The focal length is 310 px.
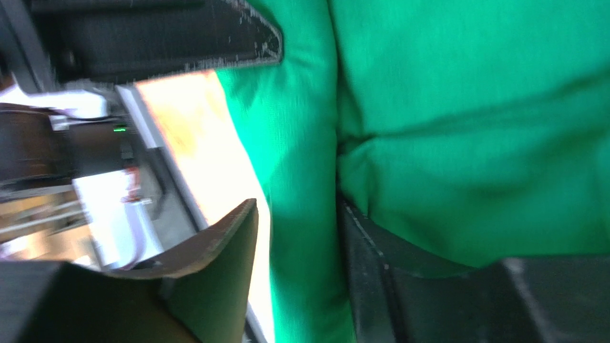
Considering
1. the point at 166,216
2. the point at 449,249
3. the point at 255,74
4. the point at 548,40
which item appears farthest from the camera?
the point at 166,216

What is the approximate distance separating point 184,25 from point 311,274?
0.355 ft

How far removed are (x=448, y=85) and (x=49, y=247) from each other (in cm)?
416.0

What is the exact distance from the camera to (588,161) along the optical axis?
0.08 meters

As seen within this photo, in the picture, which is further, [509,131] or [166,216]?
[166,216]

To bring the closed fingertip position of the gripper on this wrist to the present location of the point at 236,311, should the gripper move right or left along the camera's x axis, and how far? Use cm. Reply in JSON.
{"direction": "left", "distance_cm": 2.1}

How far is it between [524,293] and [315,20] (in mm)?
122

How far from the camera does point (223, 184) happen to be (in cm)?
24.4

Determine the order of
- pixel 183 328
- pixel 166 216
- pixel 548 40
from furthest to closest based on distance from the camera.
pixel 166 216
pixel 548 40
pixel 183 328

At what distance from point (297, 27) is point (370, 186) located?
0.243 feet

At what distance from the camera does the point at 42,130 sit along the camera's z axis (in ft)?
1.01

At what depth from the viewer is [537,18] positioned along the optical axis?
0.08 meters

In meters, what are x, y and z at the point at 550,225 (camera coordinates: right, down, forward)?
(0.076, 0.017, 0.092)

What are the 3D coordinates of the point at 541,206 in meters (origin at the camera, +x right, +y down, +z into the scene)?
(0.074, 0.011, 0.093)

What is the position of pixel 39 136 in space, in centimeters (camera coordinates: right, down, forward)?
(-26.0, -3.3, 30.2)

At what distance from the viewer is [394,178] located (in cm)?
12.4

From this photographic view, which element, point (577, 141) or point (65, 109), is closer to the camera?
point (577, 141)

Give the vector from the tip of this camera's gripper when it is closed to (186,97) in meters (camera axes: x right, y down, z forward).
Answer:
(-0.097, -0.079, 0.111)

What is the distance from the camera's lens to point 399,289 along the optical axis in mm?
62

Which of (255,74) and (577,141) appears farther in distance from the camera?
(255,74)

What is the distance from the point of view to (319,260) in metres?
0.13

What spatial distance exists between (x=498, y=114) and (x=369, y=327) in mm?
77

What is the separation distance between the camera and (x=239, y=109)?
0.15m

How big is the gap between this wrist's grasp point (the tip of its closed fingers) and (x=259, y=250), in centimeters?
9.2

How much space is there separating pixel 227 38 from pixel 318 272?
0.10 metres

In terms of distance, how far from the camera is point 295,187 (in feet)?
0.43

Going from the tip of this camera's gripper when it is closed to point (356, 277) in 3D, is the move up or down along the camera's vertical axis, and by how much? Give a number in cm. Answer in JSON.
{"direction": "down", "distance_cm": 2.2}
